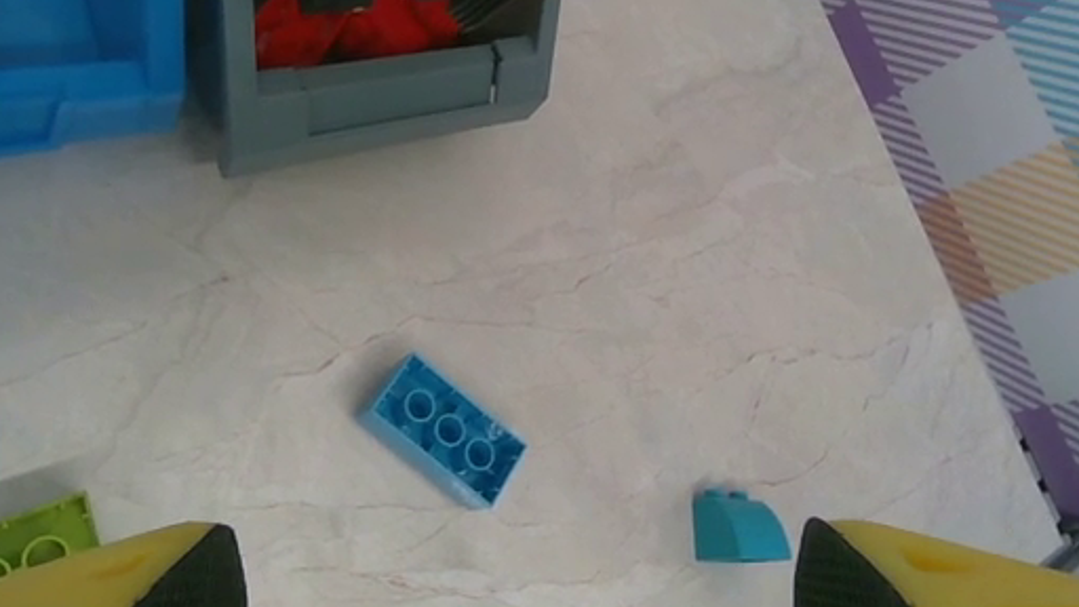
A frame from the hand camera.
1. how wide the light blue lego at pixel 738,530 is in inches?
1.6 inches
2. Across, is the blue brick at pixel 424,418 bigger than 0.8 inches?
yes
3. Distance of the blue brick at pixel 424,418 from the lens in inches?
13.1 inches
